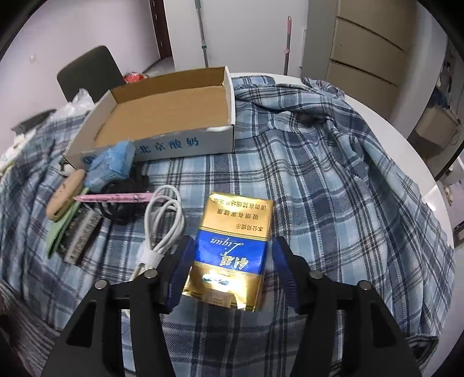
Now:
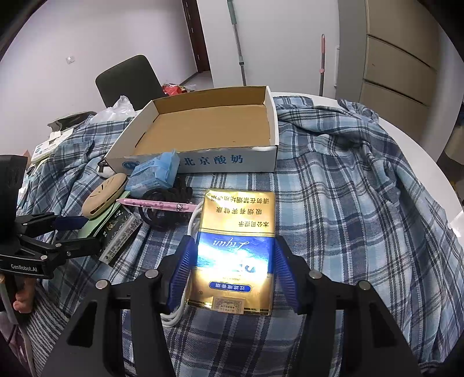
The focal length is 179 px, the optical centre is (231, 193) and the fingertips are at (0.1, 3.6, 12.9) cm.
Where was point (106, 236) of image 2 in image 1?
[69, 235]
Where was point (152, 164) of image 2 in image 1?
[107, 156]
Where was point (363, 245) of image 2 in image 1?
[332, 222]
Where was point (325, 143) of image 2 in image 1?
[286, 120]
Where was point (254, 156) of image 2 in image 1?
[211, 137]
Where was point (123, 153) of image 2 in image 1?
[82, 148]
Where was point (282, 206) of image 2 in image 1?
[242, 186]
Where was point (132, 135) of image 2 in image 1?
[91, 129]
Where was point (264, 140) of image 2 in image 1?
[221, 121]
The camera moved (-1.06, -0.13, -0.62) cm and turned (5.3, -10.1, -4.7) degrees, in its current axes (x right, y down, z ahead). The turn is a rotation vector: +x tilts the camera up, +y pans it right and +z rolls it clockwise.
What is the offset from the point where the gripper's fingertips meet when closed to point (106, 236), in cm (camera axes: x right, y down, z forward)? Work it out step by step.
Match in image 1: (69, 235)
Lens distortion: too large to triangulate
Depth by eye ≈ 15.1 cm
Right of the camera ≈ -13.1 cm
Down from the camera ≈ 4.5 cm
From the fingertips = (right, down, depth) - fingertips = (-13.1, 4.5, 15.1) - (0.1, 3.6, 12.9) = (-13.2, 0.9, 2.2) cm
Is that point where the fingertips would close? no
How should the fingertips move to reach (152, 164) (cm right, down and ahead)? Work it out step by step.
Match in image 1: (107, 156)
Lens distortion: too large to triangulate
Depth by eye ≈ 17.2 cm
Right of the camera ≈ -8.2 cm
Down from the camera ≈ -3.0 cm
From the fingertips = (right, down, depth) - fingertips = (-8.2, -3.0, 17.2) - (0.1, 3.6, 12.9) = (-8.3, -6.6, 4.3) cm
Is that point where the fingertips would close? no
